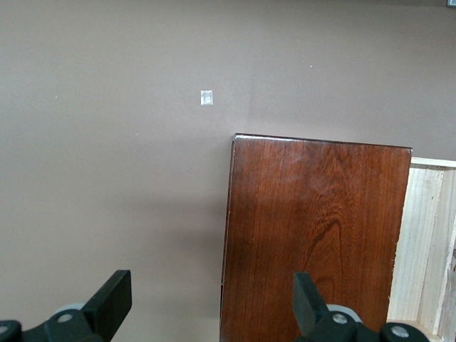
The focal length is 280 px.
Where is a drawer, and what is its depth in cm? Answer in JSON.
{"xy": [424, 249], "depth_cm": 51.1}
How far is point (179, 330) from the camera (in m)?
0.643
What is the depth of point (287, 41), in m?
0.574
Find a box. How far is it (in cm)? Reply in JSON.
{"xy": [313, 235], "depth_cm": 40.4}
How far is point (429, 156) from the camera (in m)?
0.609
